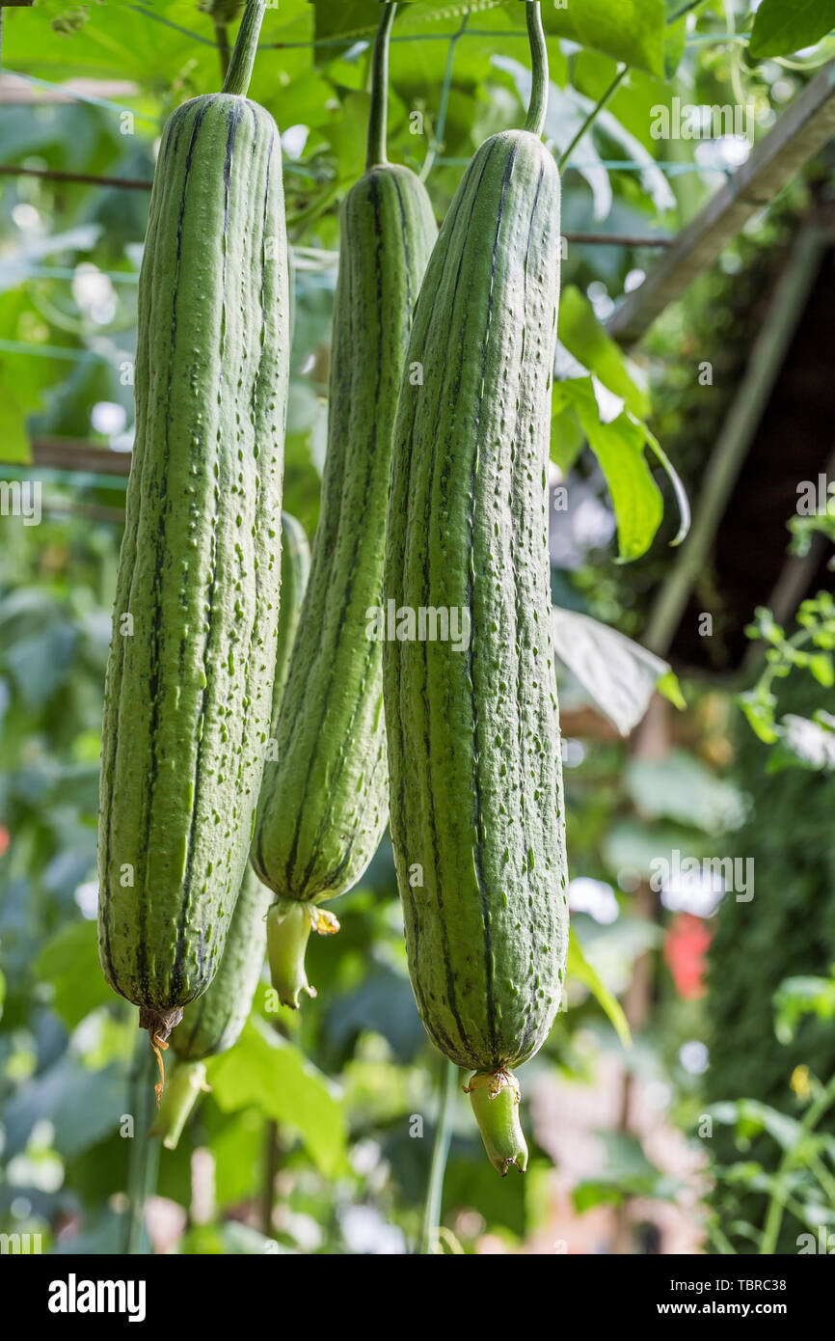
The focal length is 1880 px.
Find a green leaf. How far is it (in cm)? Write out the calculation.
Location: (621, 471)
Endpoints: (586, 378), (649, 546)
Span in pixels = sqrt((649 - 586)^2 + (546 - 378)^2) = 179 px
Actual span: about 8.0 cm
Depth = focal length * actual span / span in pixels = 1880 * 8.0 / 179 = 84.0 cm
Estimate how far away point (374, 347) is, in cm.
70.9
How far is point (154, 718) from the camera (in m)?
0.60
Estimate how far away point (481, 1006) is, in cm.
59.8
